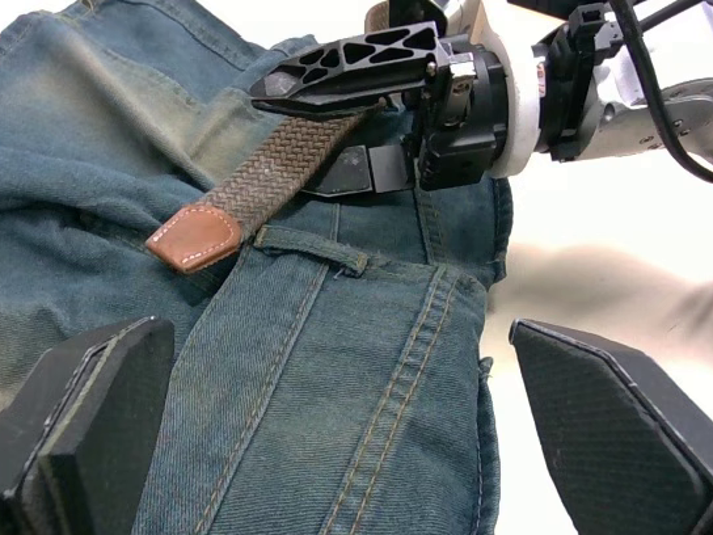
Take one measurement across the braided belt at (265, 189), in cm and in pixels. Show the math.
Physical size ≈ 3.1 cm
Edges: (243, 163), (281, 208)
Size in pixels = √((281 − 243)² + (208 − 163)²) = 59 px
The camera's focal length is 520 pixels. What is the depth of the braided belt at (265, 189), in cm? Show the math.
Depth = focal length × physical size ÷ size in pixels = 520 × 3.1 ÷ 59 = 27.3 cm
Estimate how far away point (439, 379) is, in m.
0.236
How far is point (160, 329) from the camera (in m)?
0.095
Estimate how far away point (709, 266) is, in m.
0.350
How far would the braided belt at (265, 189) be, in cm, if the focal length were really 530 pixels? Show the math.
Depth = focal length × physical size ÷ size in pixels = 530 × 3.1 ÷ 59 = 27.8 cm
